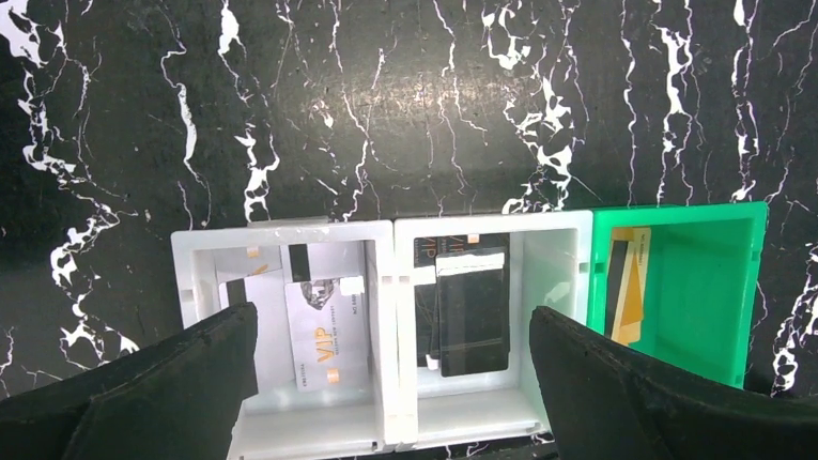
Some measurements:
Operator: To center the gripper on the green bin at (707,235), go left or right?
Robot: right
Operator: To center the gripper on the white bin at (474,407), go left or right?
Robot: right
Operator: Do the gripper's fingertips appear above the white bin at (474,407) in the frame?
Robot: yep
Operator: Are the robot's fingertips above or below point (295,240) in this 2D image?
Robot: below
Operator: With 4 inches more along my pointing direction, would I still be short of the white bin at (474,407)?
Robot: nope
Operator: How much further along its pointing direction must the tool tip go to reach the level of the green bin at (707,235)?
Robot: 14.0 centimetres
